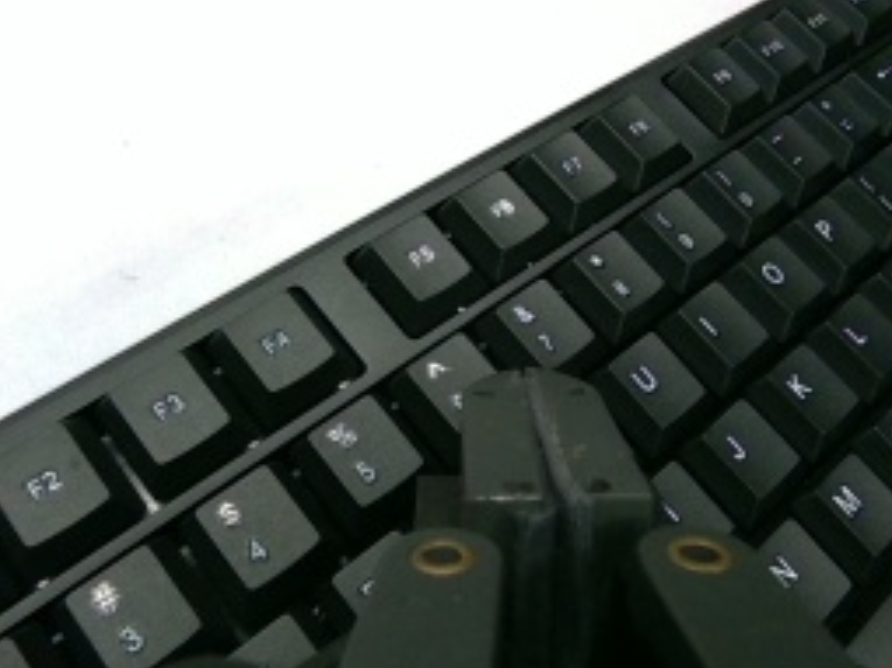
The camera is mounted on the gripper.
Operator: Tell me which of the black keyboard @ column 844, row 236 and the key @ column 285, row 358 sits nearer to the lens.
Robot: The key is nearer.
